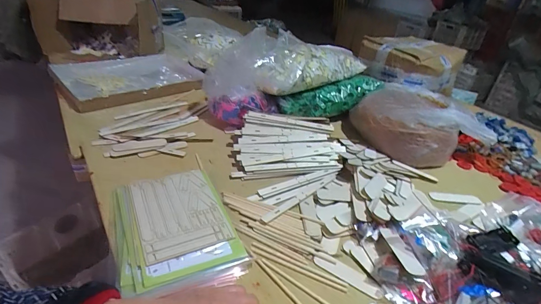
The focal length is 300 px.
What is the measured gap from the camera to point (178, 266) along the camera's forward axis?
0.404 m

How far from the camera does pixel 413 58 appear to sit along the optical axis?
89.4 cm

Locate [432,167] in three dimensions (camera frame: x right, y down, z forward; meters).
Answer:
(0.386, 0.036, 0.708)

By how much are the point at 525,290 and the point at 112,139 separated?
0.731 meters

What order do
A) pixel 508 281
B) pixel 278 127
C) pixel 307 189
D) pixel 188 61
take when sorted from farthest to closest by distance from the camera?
1. pixel 188 61
2. pixel 278 127
3. pixel 307 189
4. pixel 508 281

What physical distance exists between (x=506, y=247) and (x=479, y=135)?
0.383m

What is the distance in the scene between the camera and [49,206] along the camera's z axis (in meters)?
1.251

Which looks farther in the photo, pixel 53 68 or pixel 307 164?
pixel 53 68

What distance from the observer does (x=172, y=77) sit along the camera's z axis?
1.026 m

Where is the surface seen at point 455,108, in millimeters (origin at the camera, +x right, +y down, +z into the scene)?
(441, -105, 711)

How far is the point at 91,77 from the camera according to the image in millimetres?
883

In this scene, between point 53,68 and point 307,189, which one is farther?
point 53,68

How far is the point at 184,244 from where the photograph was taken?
432mm

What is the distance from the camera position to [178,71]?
1.065m

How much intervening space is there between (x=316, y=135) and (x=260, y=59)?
0.255 m

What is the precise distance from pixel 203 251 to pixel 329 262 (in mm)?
188

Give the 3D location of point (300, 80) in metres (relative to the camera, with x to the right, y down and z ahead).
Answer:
(0.074, -0.178, 0.744)

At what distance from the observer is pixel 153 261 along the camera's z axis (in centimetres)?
40.3

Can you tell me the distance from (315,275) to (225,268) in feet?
0.419

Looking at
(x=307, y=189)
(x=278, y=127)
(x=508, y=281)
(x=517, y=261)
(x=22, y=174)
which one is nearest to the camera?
(x=508, y=281)

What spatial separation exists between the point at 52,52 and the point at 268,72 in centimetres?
91.3

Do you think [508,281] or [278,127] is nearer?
[508,281]

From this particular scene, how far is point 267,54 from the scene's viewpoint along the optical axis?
32.27 inches
